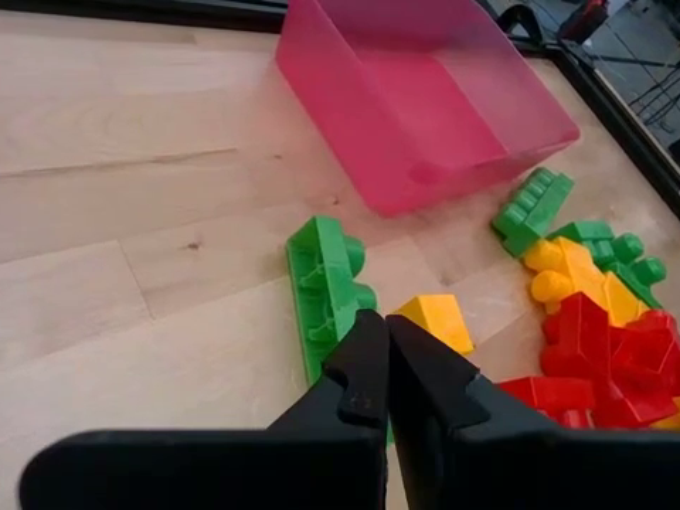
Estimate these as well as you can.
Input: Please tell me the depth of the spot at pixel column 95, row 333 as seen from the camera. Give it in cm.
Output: 20.3 centimeters
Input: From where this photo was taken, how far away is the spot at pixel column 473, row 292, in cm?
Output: 34.5 centimeters
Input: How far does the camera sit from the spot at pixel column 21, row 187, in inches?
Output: 8.6 inches
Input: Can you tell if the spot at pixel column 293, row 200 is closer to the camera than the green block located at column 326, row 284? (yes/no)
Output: no
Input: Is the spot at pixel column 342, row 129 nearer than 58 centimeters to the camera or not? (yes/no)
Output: yes
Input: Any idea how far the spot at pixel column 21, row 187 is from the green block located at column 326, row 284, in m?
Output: 0.156 meters
